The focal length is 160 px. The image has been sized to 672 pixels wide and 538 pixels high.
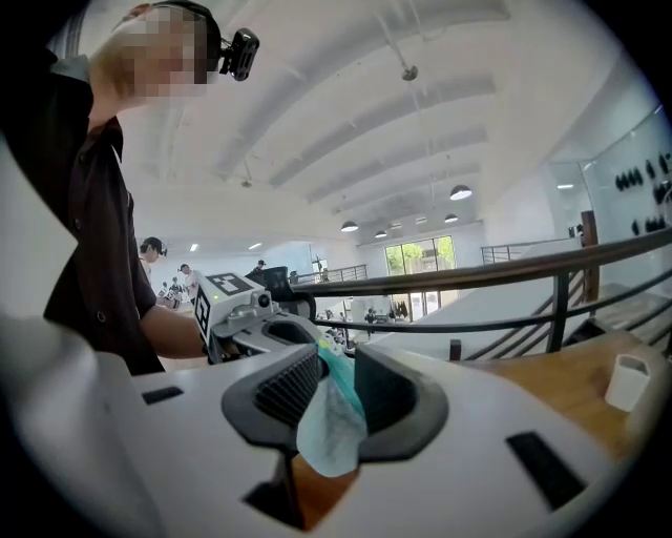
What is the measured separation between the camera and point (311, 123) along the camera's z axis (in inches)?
91.61

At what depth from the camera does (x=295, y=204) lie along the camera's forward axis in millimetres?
5085

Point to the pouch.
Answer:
[330, 420]

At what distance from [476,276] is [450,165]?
505.3 centimetres

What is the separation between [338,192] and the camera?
16.349 feet

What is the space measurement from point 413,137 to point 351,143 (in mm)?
1424

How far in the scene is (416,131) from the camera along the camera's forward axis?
8.466 feet

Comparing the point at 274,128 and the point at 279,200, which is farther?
the point at 279,200

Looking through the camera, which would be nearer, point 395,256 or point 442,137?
point 442,137

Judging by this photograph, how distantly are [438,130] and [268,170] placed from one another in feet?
13.51

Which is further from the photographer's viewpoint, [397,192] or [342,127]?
[397,192]

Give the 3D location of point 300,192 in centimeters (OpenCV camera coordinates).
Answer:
(-113.1, -234.3, 487.6)

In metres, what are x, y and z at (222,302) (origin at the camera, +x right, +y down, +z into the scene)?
(-0.131, 0.044, 0.157)

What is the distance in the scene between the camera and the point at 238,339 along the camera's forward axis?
0.14 metres

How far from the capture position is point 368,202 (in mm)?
5344

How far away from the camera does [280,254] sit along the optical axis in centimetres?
600.1

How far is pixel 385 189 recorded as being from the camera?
16.197 feet

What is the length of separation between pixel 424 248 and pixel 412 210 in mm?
1602
